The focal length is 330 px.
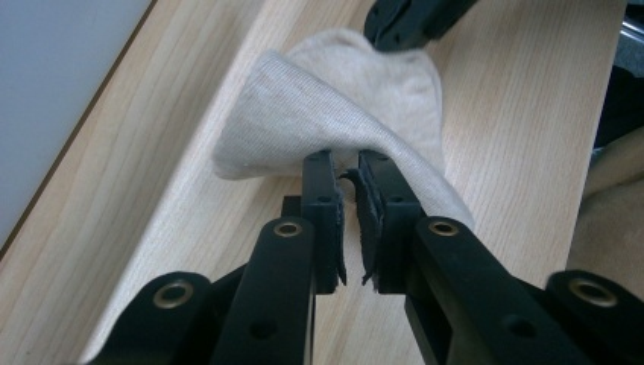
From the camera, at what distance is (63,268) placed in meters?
0.129

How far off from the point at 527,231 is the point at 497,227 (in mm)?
15

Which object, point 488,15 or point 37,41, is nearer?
point 37,41

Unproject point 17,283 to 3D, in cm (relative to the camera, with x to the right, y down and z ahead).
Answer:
(-11.7, 3.9, 12.6)

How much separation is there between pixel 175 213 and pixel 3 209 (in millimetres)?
56

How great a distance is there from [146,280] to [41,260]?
0.041 meters

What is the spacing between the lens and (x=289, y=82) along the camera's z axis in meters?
0.088

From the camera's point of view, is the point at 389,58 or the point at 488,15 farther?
the point at 488,15

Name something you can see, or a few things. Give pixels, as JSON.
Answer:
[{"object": "beige sock", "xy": [357, 98]}]

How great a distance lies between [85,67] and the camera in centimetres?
12.8

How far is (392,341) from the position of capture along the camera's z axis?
5.33 inches

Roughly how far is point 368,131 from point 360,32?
3.49 inches

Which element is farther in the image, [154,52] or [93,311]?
[154,52]

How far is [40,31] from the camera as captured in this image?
133 mm

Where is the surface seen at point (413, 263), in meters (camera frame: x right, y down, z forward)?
(0.021, 0.019, 0.076)

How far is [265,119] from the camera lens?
0.292 feet

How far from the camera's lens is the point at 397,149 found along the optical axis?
0.317 ft

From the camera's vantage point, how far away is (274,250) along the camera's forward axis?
0.066m
